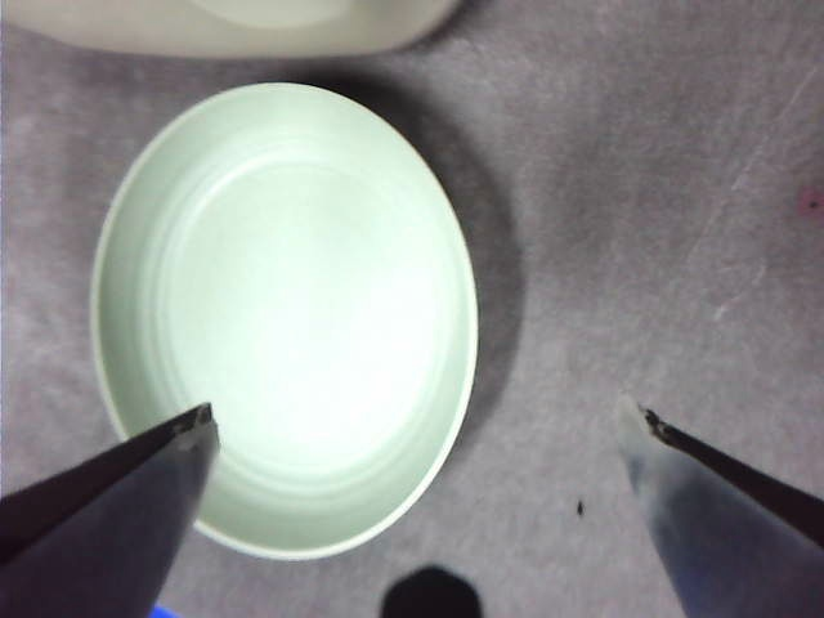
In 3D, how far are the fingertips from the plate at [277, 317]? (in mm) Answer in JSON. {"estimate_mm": 151}
